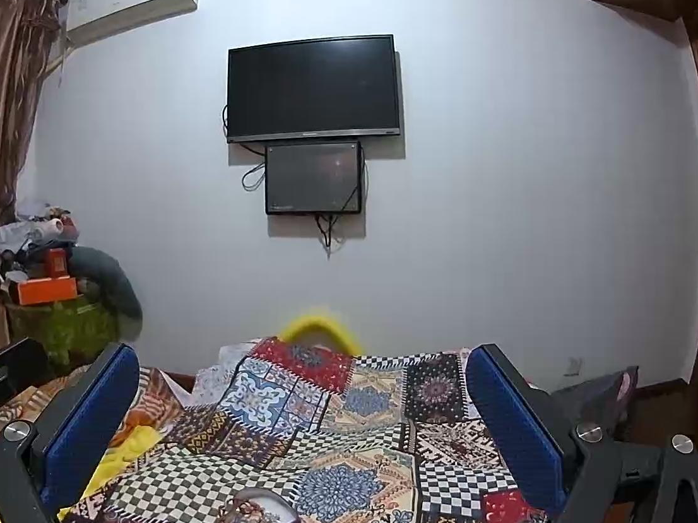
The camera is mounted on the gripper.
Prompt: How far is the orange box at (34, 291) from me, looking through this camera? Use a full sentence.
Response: From the lens, the orange box at (34, 291) is about 1385 mm away.

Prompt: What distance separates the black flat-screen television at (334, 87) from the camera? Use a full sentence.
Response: Relative to the camera, the black flat-screen television at (334, 87) sits at a depth of 1513 mm.

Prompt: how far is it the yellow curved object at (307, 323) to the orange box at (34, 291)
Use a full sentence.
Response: The actual distance between the yellow curved object at (307, 323) and the orange box at (34, 291) is close to 1206 mm.

